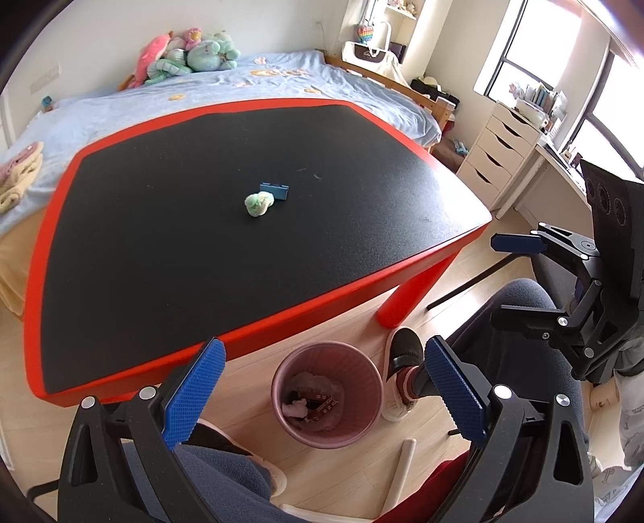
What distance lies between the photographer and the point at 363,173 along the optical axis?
1.129 feet

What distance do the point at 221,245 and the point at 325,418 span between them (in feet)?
1.628

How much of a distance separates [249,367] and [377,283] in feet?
1.590

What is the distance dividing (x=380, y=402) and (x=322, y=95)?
0.980 m

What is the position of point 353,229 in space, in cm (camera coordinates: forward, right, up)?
(26.8, 3.1, 4.7)

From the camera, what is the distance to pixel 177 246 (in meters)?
0.210

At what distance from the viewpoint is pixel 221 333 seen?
0.176m

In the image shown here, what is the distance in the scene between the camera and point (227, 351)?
0.183 meters

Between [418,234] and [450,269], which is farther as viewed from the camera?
[450,269]

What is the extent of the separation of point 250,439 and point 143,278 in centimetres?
49.9

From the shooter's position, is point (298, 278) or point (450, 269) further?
point (450, 269)

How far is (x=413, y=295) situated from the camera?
599mm

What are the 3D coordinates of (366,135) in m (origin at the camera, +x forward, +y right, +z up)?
(0.435, 0.082, 0.274)

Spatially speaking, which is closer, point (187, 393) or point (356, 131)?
point (187, 393)

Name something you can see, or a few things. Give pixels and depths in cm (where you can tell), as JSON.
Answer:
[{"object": "light blue cover", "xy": [226, 86], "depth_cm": 69.8}, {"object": "bright window", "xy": [527, 48]}, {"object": "white wall", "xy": [81, 36]}, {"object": "pale wooden plank floor", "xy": [350, 322], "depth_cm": 72.1}]

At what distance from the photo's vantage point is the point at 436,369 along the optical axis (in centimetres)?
9.1

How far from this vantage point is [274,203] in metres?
0.268

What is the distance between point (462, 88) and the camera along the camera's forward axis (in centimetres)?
145.3
